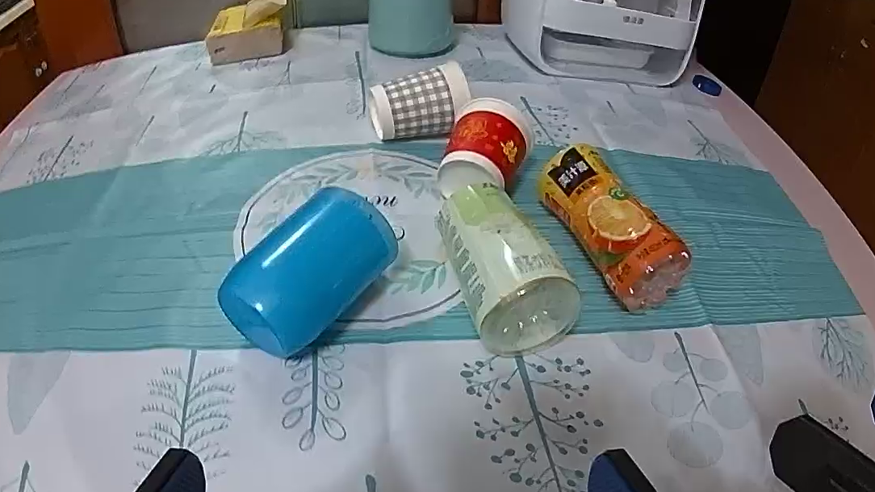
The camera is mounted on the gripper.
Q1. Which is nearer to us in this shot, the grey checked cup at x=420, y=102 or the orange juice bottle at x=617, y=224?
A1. The orange juice bottle

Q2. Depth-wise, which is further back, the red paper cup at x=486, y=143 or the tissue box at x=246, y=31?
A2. The tissue box

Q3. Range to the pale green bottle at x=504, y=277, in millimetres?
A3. 268 millimetres

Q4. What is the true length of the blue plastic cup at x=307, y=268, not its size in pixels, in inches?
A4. 4.5 inches

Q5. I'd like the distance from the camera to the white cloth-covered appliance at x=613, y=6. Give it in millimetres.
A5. 474 millimetres

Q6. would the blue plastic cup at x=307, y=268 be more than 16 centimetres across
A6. No

